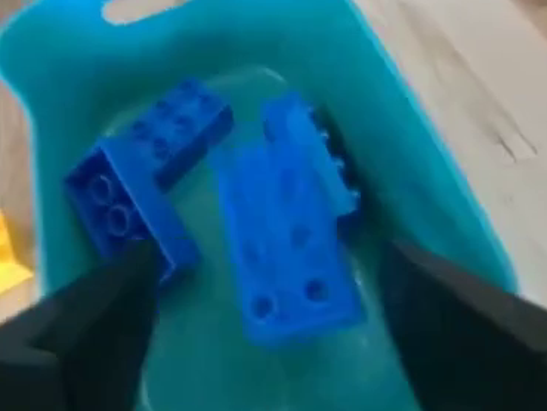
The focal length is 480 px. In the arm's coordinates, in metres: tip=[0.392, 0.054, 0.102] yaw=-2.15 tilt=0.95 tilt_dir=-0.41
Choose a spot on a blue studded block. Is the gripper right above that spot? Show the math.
Blue studded block: at (299, 297)
Going straight down, the gripper lands at: (298, 330)
Offset right in the image ≈ 0.001 m
Offset up in the image ≈ 0.011 m
Image right, in the arm's axes = (cos(yaw), sin(yaw)) = (cos(-2.15), sin(-2.15)) = (-0.547, -0.837)
Image up, in the arm's axes = (-sin(yaw), cos(yaw)) = (0.837, -0.547)
Move = offset right · image right + offset up · image up = 0.001 · (-0.547, -0.837) + 0.011 · (0.837, -0.547) = (0.009, -0.007) m
Target = tip + move = (0.392, 0.054) + (0.009, -0.007) = (0.401, 0.047) m
Distance to move = √(0.009² + (-0.007)²) = 0.011 m
Lined up (within 0.02 m)? 0.011 < 0.02, so yes
